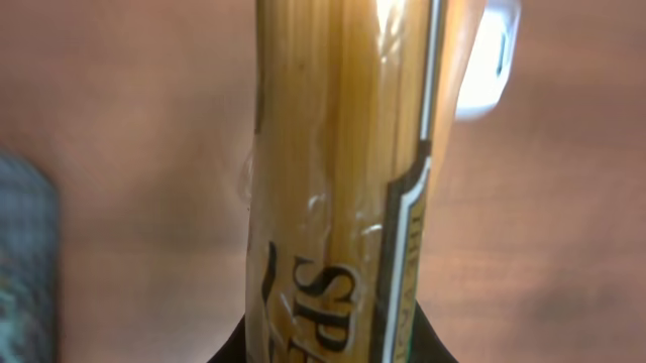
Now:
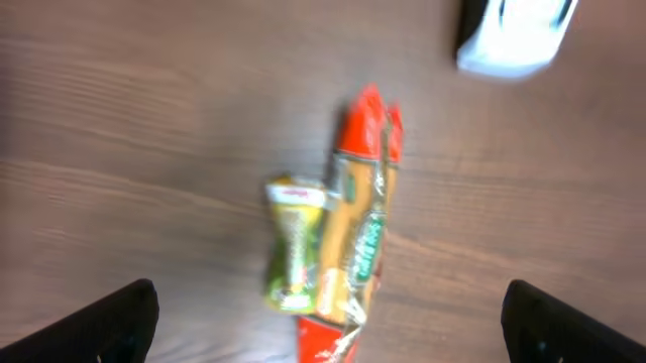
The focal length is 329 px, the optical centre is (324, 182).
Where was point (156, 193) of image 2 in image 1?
[212, 264]
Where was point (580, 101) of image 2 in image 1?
[523, 132]
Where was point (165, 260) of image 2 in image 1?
[226, 321]
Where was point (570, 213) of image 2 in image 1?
[538, 218]
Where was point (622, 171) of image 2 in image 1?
[566, 179]
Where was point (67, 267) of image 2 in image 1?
[143, 343]
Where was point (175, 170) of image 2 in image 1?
[225, 242]
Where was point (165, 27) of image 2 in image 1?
[202, 130]
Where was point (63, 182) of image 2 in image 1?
[133, 269]
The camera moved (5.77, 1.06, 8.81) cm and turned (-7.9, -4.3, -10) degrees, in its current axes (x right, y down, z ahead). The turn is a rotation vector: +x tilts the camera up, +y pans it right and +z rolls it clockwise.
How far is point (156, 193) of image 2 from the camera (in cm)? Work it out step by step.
In image 1: (212, 264)
Lens distortion: small
With the camera's turn undone = (212, 264) rotated by (7.9, 4.3, 10) degrees = (233, 198)
Parallax in x = 233 − 156 = 77 px
Pixels from centre = 233 − 324 = -91 px
Depth = (focal length × move right − pixels from centre × move ahead) ÷ parallax = (329 × 5.77 − (-91) × 8.81) ÷ 77 = (1898.33 − (-801.71)) ÷ 77 = 2700.04 ÷ 77 = 35.1 cm
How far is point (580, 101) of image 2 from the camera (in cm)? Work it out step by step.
In image 1: (523, 132)
Lens distortion: small
With the camera's turn undone = (523, 132) rotated by (7.9, 4.3, 10) degrees = (574, 122)
Parallax in y = 122 − 101 = 21 px
Pixels from centre = 122 − 182 = -60 px
Depth = (focal length × move down − pixels from centre × move ahead) ÷ parallax = (329 × 1.06 − (-60) × 8.81) ÷ 21 = (348.74 − (-528.6)) ÷ 21 = 877.34 ÷ 21 = 41.8 cm
